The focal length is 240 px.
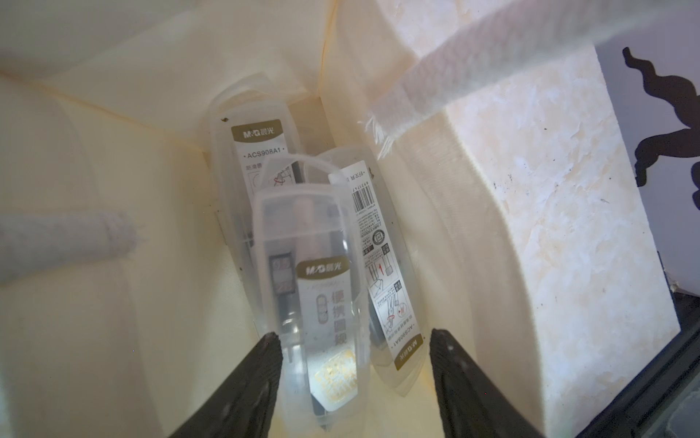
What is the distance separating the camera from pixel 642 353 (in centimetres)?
31.2

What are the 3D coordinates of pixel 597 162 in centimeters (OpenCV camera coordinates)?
(29.7, -5.4, 29.7)

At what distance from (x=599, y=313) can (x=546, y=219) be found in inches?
5.31

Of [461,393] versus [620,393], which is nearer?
[461,393]

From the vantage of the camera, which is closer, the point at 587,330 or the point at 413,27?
the point at 413,27

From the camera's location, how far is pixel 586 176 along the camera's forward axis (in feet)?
0.955

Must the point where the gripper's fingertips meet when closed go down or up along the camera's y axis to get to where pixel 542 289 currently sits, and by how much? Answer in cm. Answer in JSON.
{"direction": "down", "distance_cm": 3.1}

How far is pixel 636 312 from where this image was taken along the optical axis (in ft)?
1.019

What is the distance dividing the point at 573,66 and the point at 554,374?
0.333 metres

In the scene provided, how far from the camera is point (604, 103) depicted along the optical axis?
0.302 metres

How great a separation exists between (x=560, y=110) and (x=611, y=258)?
183 millimetres

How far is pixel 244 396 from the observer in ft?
0.229

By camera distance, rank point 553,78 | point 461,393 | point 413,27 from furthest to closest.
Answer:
point 553,78
point 413,27
point 461,393

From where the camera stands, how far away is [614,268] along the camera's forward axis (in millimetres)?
302

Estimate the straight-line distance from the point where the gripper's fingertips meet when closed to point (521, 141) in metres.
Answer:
0.280

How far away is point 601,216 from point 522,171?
0.425 feet

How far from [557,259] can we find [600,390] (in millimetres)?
162

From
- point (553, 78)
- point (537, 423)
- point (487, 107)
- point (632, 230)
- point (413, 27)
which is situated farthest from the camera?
point (632, 230)

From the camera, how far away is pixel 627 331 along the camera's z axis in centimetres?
30.6

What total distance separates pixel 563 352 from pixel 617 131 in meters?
0.263

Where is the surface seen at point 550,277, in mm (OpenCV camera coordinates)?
(221, 70, 274)

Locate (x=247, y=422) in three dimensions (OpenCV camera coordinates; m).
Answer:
(-0.031, 0.059, 0.073)

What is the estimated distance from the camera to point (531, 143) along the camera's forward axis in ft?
0.887

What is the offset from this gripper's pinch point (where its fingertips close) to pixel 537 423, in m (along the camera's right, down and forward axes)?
(0.088, 0.045, 0.021)

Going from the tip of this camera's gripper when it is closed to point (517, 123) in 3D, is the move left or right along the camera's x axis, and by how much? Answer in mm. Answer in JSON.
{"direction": "right", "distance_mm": 179}

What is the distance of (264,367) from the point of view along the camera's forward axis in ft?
0.269

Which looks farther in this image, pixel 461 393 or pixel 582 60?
pixel 582 60
